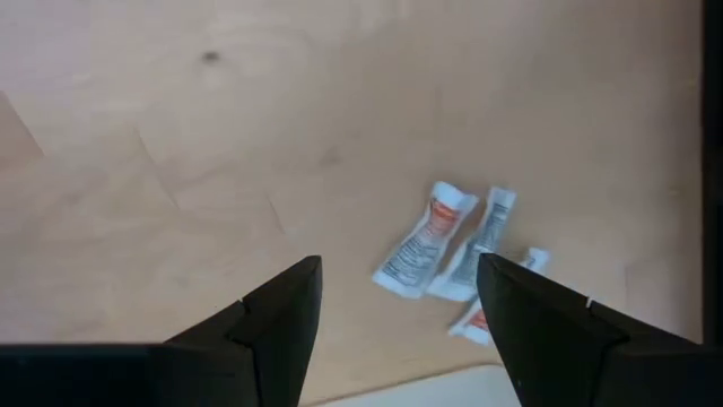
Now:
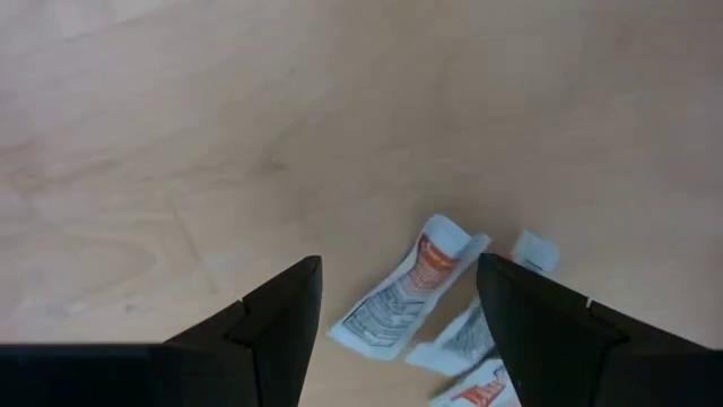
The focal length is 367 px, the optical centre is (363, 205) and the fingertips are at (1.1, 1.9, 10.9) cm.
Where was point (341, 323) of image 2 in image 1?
[380, 270]
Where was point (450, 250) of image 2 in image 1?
[451, 205]
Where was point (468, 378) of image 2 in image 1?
[473, 306]
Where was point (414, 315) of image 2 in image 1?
[432, 259]
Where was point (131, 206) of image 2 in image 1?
[237, 196]
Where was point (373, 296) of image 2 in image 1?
[402, 246]
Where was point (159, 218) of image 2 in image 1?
[256, 203]
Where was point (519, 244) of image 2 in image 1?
[490, 196]
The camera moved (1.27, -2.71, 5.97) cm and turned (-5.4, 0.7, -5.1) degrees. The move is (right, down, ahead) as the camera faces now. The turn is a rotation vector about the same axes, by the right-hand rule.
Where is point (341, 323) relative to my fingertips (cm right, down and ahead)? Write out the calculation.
Match in image 1: (380, 270)
Lens distortion: small
With the camera's turn undone = (380, 270) rotated by (5.4, -0.7, 5.1) degrees = (371, 236)
Disparity in y = 236 − 323 = -87 px
Pixels from centre = 236 − 205 = 31 px
Depth = (focal length × move down − pixels from centre × move ahead) ÷ disparity = (367 × (-2.71) − 31 × 5.97) ÷ (-87) = (-994.57 − 185.07) ÷ (-87) = -1179.64 ÷ (-87) = 13.6 cm
Right of the camera = (x − centre x) × depth ÷ focal length = (341 − 363) × 13.6 ÷ 367 = -0.8 cm
Down from the camera = (y − centre y) × depth ÷ focal length = (323 − 205) × 13.6 ÷ 367 = 4.4 cm
From the fingertips = (right, down, depth) − fingertips = (-0.8, 4.4, 13.6) − (1.1, 1.9, 10.9) = (-1.9, 2.5, 2.7) cm
Is that point where the fingertips would close? no
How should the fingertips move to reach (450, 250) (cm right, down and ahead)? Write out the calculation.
Match in image 1: (451, 205)
Lens distortion: small
With the camera's turn undone = (451, 205) rotated by (5.4, -0.7, 5.1) degrees = (448, 178)
Disparity in y = 178 − 250 = -72 px
Pixels from centre = 178 − 205 = -27 px
Depth = (focal length × move down − pixels from centre × move ahead) ÷ disparity = (367 × (-2.71) − (-27) × 5.97) ÷ (-72) = (-994.57 − (-161.19)) ÷ (-72) = -833.38 ÷ (-72) = 11.6 cm
Right of the camera = (x − centre x) × depth ÷ focal length = (450 − 363) × 11.6 ÷ 367 = 2.7 cm
Down from the camera = (y − centre y) × depth ÷ focal length = (250 − 205) × 11.6 ÷ 367 = 1.4 cm
From the fingertips = (right, down, depth) − fingertips = (2.7, 1.4, 11.6) − (1.1, 1.9, 10.9) = (1.6, -0.5, 0.7) cm
Is that point where the fingertips would close? maybe
